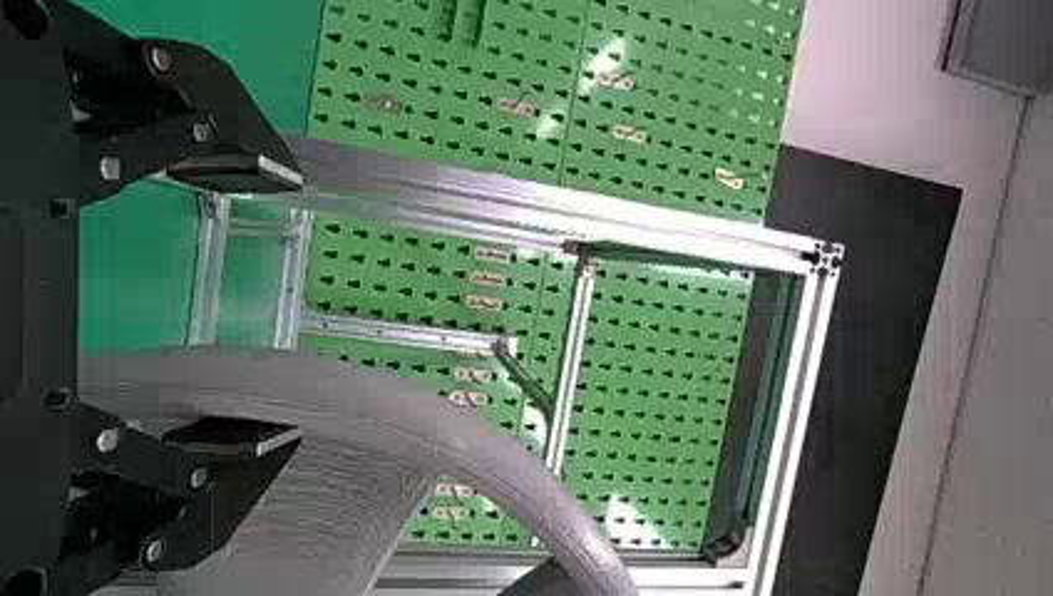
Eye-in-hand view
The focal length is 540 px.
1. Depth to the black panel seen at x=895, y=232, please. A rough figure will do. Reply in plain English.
The camera is separated from the black panel seen at x=895, y=232 by 55 inches.
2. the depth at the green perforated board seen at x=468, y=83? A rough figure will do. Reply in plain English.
The camera sees the green perforated board seen at x=468, y=83 at a depth of 41 inches.
